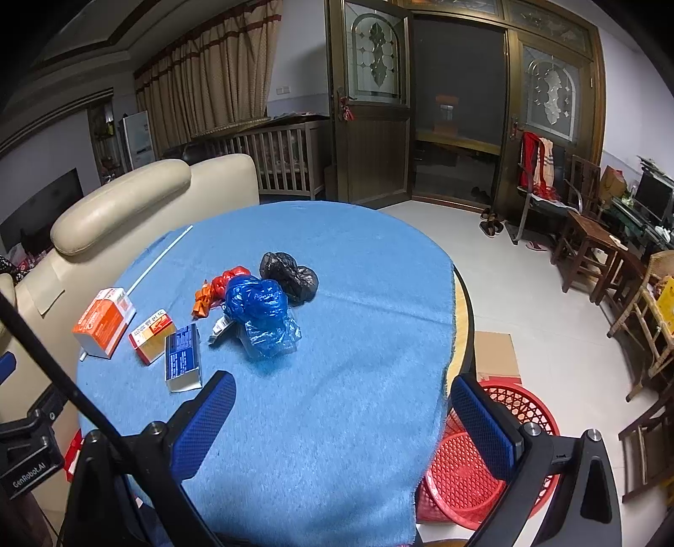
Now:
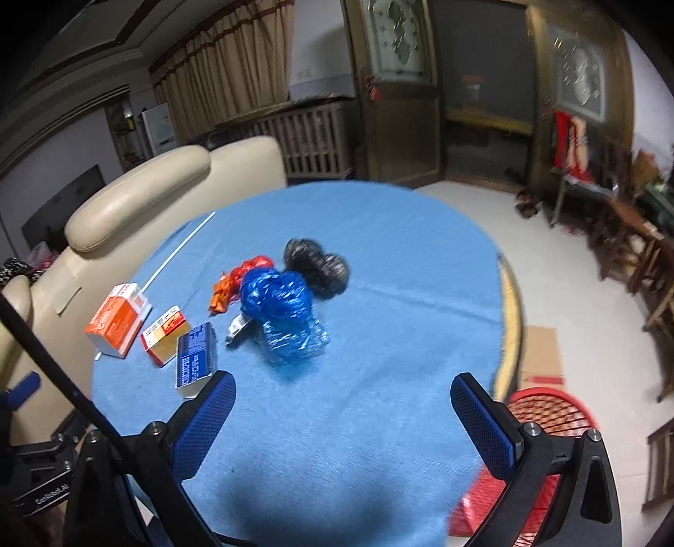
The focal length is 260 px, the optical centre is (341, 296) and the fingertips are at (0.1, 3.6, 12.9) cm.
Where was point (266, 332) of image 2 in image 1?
[248, 330]
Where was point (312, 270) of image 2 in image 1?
[286, 280]
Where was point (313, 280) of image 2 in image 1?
[286, 289]
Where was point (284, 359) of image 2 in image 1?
[263, 352]
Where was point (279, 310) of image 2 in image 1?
[260, 310]
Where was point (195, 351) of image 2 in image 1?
[182, 348]
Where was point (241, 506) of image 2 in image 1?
[226, 484]
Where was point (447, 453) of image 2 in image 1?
[406, 431]
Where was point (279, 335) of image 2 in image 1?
[259, 333]
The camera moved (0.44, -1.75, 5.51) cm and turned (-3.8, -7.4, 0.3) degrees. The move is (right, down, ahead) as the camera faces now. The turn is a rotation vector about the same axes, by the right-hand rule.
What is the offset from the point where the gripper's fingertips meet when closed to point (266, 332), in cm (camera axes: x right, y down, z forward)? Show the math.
Same point in image 1: (248, 330)
Lens distortion: small
Without the rotation = (248, 330) rotated by (3.8, 7.4, -0.3) degrees = (285, 312)
Disparity in y = 312 - 332 = -20 px
Pixels from centre = 312 - 296 = 16 px
Depth = (focal length * move down - pixels from centre * move ahead) / disparity = (260 * (-1.75) - 16 * 5.51) / (-20) = (-455 - 88.16) / (-20) = -543.16 / (-20) = 27.2 cm
Right of the camera: about -8.1 cm
Down from the camera: about 3.9 cm
From the fingertips = (right, down, depth) - fingertips = (-8.1, 3.9, 27.2) - (0.1, 3.6, 12.9) = (-8.2, 0.3, 14.3) cm
Between the fingers? no
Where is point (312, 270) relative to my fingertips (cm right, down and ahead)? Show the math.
Same point in image 1: (286, 280)
Lens distortion: small
Without the rotation = (286, 280) rotated by (3.8, 7.4, -0.3) degrees = (320, 263)
Disparity in x = 320 - 312 = 8 px, too small to triangulate
Depth by eye: about 36.7 cm
Right of the camera = (x - centre x) * depth / focal length = (312 - 341) * 36.7 / 260 = -4.1 cm
Down from the camera = (y - centre y) * depth / focal length = (270 - 296) * 36.7 / 260 = -3.7 cm
From the fingertips = (right, down, depth) - fingertips = (-4.1, -3.7, 36.7) - (0.1, 3.6, 12.9) = (-4.2, -7.3, 23.8) cm
Between the fingers? no
